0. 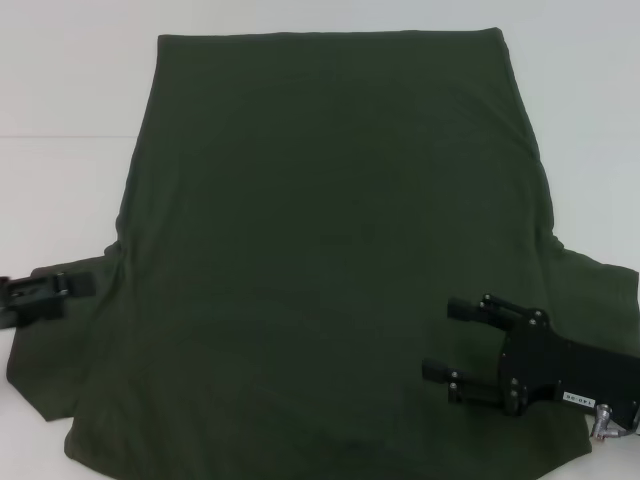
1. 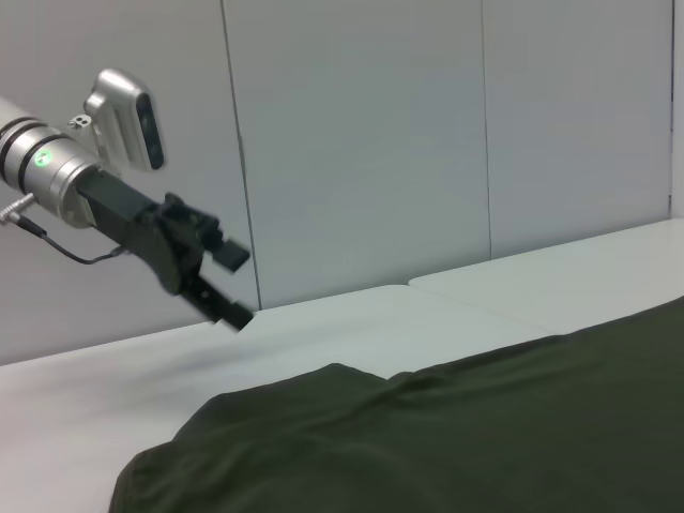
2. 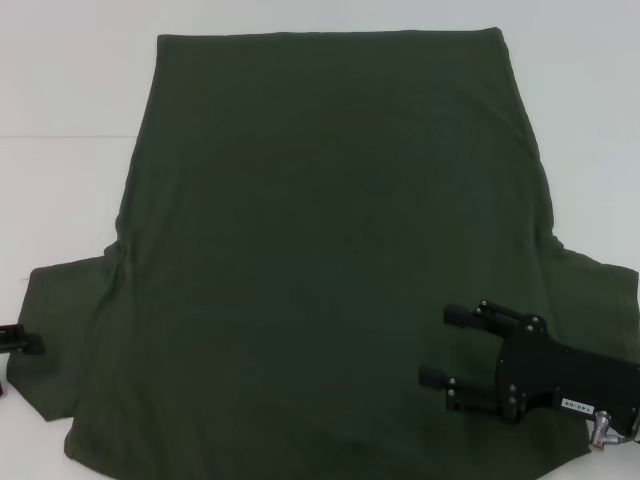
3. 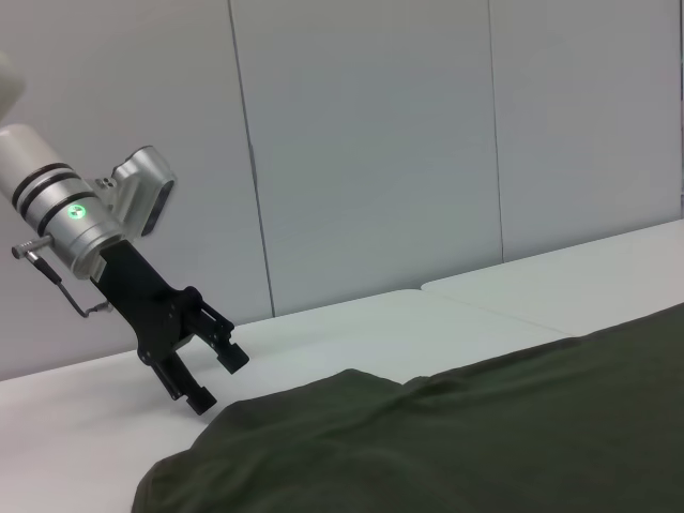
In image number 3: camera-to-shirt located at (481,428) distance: 0.469 m
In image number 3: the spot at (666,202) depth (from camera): 1.154 m
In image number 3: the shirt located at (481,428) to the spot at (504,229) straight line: 0.605 m
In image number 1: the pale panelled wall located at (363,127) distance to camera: 0.902 m
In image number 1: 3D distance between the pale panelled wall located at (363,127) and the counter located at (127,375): 0.455 m
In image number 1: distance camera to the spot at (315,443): 0.457 m
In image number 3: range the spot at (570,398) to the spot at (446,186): 0.509 m
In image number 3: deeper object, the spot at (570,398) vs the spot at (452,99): the spot at (452,99)
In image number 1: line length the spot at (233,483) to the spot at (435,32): 0.717 m
